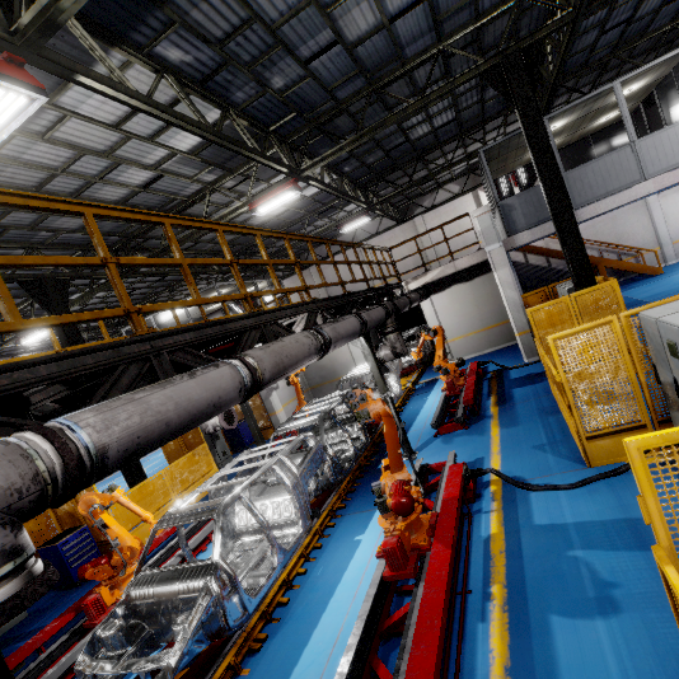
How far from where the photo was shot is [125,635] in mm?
5171

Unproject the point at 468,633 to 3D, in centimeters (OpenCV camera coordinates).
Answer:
(140, 319, 419)

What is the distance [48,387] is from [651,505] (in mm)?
5620

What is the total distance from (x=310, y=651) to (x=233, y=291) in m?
18.3

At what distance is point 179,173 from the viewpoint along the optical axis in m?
11.9

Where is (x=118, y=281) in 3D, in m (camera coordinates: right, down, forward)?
(-2.08, -0.54, 3.97)

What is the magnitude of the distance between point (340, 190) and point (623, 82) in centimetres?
921

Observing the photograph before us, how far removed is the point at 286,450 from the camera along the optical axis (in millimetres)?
7435

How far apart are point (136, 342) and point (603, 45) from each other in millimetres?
18303

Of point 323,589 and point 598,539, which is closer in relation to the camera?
point 598,539

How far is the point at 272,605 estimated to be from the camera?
5.93 m

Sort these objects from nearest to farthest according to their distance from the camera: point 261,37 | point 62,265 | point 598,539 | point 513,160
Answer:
point 62,265 → point 598,539 → point 261,37 → point 513,160

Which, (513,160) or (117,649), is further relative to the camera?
(513,160)

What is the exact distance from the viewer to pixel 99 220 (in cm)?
1270

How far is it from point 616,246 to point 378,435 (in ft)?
57.0

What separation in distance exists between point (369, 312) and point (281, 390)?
11.3 m

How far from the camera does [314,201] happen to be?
61.5ft

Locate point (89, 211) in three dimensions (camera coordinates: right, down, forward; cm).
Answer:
(-233, -118, 397)

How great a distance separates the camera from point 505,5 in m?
9.70

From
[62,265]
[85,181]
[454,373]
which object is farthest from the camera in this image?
[454,373]

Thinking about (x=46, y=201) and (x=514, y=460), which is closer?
(x=46, y=201)

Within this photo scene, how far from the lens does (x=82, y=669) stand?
15.6 feet

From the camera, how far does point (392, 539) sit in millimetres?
5156
